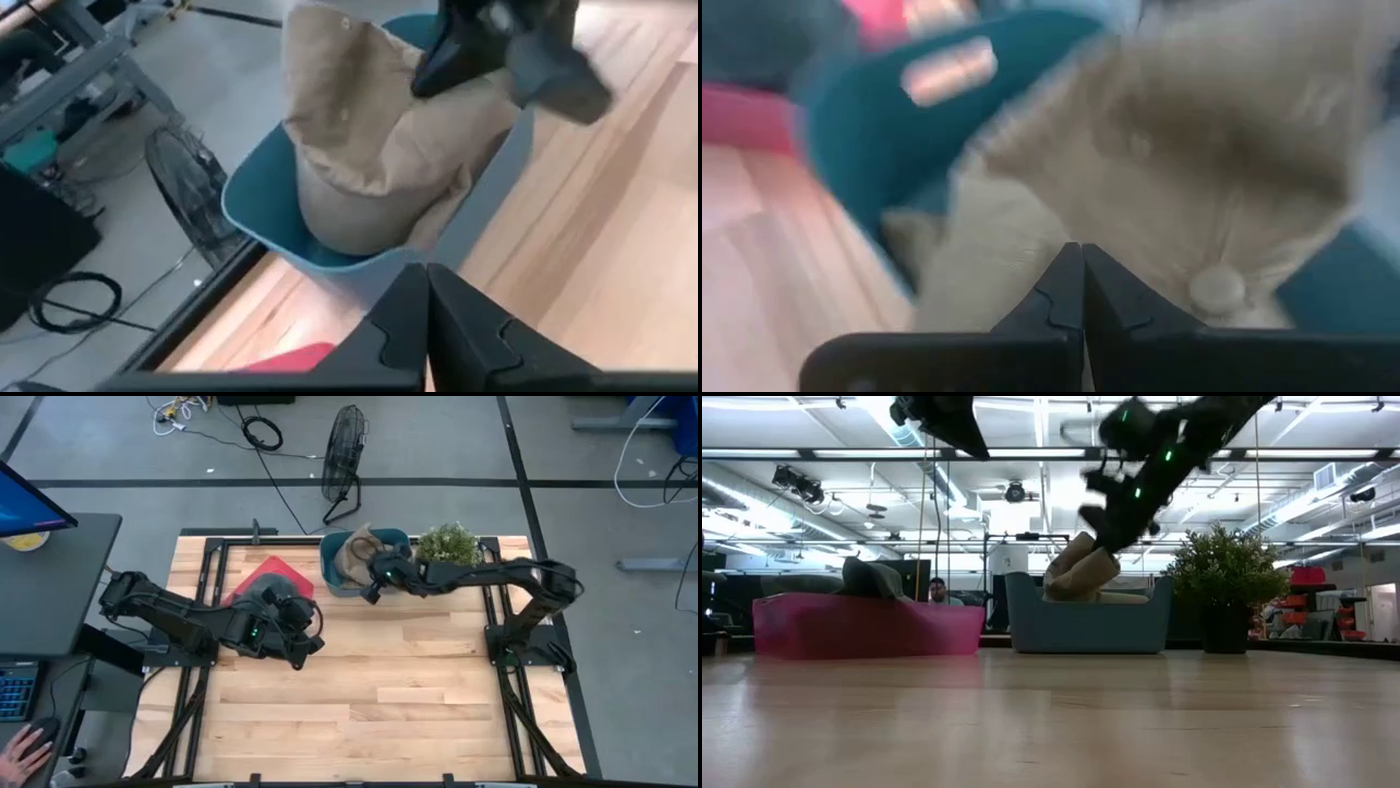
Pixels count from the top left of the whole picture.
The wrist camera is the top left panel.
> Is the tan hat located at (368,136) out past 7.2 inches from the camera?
Yes.
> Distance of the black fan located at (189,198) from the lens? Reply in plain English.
58.6 inches or so.
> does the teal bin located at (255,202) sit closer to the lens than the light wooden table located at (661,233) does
No.
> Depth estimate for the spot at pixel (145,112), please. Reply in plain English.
About 119.5 inches from the camera.
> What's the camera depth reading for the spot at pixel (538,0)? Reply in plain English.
Approximately 9.0 inches.
